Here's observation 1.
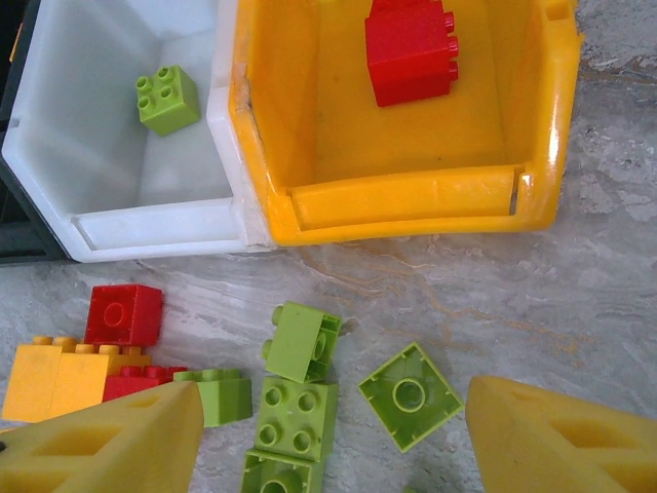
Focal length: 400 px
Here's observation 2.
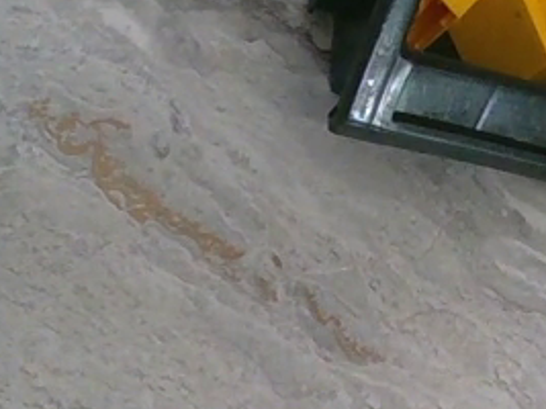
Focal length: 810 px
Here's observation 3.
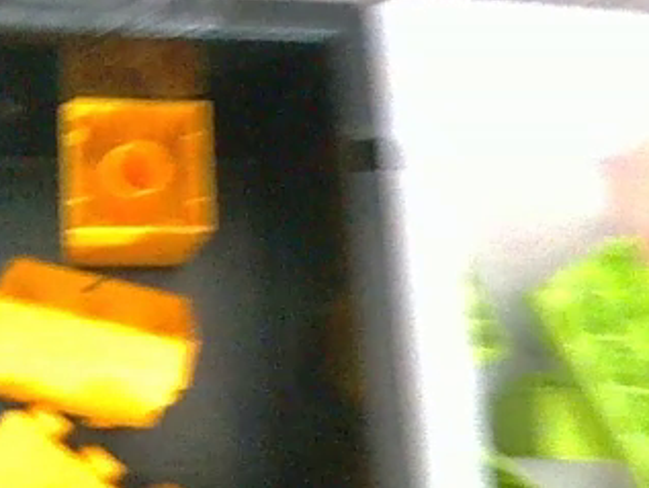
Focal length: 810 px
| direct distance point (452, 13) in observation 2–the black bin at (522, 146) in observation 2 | 47 mm |
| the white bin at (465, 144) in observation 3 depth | 248 mm |
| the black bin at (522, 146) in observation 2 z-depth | 250 mm |
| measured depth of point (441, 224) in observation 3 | 168 mm |
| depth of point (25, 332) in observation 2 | 212 mm |
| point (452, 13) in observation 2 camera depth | 256 mm |
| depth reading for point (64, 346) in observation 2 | 214 mm |
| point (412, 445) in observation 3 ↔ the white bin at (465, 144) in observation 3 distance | 119 mm |
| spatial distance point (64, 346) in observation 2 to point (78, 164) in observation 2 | 51 mm |
